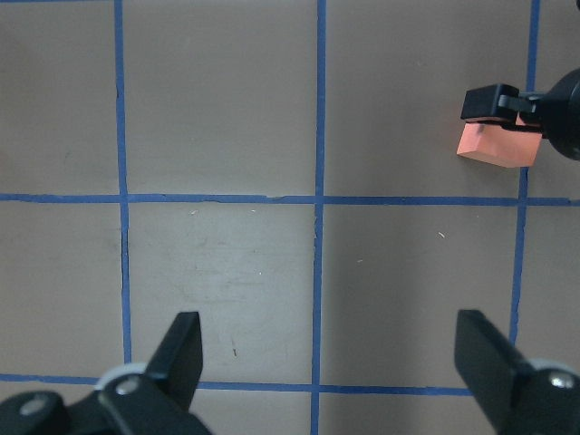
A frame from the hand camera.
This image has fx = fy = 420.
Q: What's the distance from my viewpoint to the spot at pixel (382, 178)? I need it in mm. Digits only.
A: 507
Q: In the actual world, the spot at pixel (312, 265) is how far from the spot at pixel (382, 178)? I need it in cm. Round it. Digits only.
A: 14
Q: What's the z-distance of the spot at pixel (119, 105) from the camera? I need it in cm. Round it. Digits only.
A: 51
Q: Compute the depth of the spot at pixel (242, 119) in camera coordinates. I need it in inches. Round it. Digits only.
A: 20
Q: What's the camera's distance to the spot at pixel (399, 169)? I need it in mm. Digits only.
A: 506
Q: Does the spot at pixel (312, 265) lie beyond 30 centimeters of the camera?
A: yes
